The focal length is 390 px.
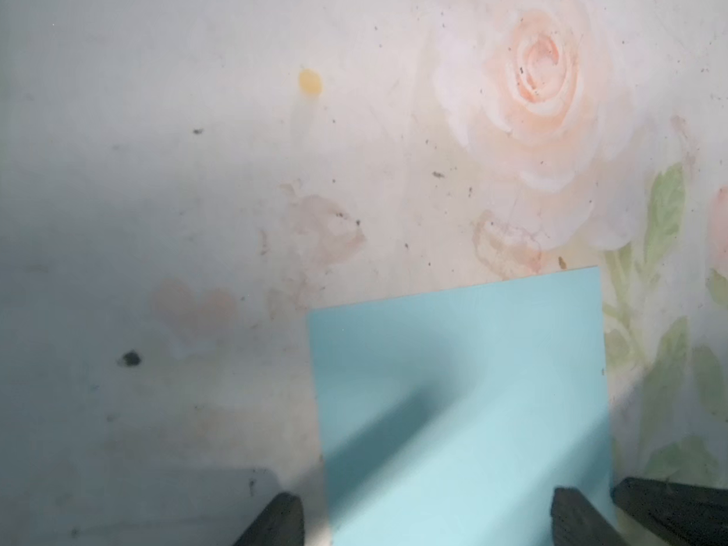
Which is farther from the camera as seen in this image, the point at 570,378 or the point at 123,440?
the point at 570,378

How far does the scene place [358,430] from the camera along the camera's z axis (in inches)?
4.22

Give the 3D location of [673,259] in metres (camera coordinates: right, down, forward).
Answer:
(0.149, -0.006, 0.167)

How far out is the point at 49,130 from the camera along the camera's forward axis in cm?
8.5

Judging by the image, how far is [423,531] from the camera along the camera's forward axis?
4.51 inches

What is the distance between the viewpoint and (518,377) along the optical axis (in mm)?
128

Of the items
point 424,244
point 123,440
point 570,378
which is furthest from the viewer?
point 570,378

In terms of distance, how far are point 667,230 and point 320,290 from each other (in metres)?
0.168

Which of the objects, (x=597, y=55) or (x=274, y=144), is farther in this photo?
(x=597, y=55)

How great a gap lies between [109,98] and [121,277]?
0.034 meters

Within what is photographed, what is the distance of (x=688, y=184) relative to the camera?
17.1 cm

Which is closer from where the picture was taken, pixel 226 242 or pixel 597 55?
pixel 226 242

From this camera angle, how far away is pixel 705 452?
17.9 cm

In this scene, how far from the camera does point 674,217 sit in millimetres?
167

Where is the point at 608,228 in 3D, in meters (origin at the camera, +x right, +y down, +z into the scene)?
(0.102, -0.017, 0.148)

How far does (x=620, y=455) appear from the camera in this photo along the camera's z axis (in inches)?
5.93

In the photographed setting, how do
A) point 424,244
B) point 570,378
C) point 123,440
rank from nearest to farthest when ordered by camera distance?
point 123,440 < point 424,244 < point 570,378

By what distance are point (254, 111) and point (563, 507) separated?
11.0cm

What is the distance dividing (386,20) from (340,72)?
0.83 inches

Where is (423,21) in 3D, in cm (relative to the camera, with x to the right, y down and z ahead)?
(1.8, -6.9, 11.4)

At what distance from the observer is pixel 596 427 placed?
14.4 centimetres

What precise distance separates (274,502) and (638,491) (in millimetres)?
144

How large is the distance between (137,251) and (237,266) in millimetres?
19
